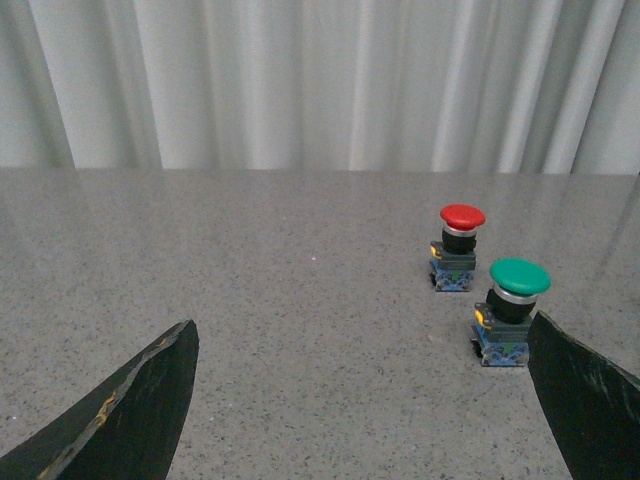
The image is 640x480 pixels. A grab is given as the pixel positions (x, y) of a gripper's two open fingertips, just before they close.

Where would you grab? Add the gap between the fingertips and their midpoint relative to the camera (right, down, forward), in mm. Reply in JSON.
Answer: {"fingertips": [[467, 295], [556, 322]], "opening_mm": 60, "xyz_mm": [135, 44, 281]}

